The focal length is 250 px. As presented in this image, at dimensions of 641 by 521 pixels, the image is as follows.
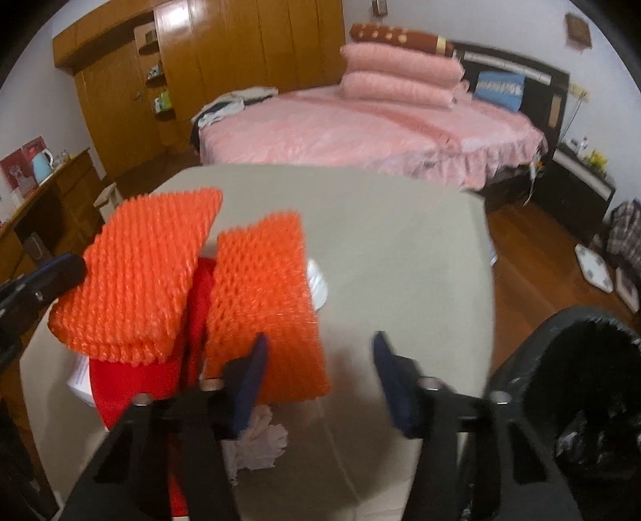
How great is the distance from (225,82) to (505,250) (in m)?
3.117

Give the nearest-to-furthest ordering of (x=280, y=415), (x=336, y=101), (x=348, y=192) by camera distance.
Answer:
(x=280, y=415) < (x=348, y=192) < (x=336, y=101)

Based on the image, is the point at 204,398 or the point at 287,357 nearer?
the point at 204,398

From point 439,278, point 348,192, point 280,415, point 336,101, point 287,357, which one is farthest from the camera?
point 336,101

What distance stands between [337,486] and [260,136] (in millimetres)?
823

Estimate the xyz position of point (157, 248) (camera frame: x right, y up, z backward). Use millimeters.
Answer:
(-95, 9, -121)

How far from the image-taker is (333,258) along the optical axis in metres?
0.231

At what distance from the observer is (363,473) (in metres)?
0.102

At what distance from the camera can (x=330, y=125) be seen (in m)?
0.732

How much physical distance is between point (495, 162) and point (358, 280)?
3.483ft

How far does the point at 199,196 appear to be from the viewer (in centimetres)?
16.2

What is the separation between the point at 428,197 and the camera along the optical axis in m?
0.298

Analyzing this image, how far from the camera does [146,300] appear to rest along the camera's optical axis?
0.325 feet

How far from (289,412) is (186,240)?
12.4 cm

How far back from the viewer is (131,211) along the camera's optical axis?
0.148 meters

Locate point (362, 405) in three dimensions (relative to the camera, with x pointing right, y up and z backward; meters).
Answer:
(0.027, -0.091, -0.135)

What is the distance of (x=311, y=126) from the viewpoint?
739mm

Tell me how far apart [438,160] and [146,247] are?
0.797 m

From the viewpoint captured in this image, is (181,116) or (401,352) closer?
(401,352)

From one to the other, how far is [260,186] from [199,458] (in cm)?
35.1

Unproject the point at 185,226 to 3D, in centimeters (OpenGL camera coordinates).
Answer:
(-8.5, 2.2, -13.8)

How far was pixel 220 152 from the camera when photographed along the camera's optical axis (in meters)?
0.671

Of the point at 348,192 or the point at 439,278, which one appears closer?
the point at 439,278
